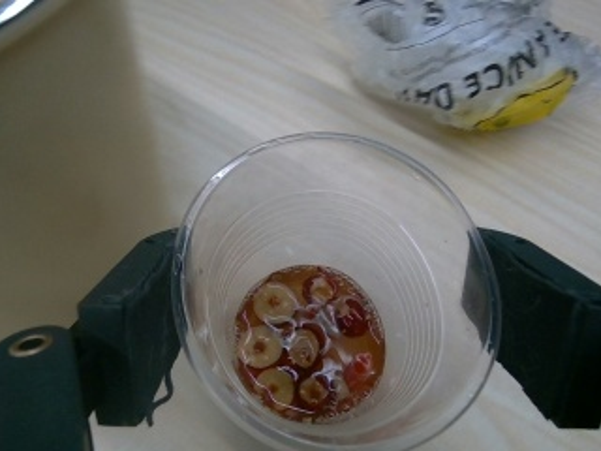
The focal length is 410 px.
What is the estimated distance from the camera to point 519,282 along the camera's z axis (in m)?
0.082

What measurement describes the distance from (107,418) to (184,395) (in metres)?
0.093

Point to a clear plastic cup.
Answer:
[331, 282]

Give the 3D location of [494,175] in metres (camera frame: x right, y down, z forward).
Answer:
(0.105, -0.027, 0.222)

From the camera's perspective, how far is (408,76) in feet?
0.636

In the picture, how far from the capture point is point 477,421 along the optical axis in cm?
16.0

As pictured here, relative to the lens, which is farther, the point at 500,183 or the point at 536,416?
the point at 500,183

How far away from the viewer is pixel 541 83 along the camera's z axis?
19.1 cm

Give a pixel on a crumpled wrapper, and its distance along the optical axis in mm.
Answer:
[468, 61], 188 mm

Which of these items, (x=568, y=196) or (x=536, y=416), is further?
(x=568, y=196)

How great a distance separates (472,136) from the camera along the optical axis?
0.770 ft

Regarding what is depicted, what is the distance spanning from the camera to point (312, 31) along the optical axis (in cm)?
27.3

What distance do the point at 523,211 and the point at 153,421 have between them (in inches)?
7.79

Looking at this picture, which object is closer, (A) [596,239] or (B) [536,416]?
(B) [536,416]

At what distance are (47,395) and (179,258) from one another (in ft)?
0.127

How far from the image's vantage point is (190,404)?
156 mm

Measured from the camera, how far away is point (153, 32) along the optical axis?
26.1 cm

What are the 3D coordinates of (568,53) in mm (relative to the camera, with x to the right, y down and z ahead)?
(126, -81, 194)

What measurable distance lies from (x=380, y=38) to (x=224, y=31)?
12.1 centimetres
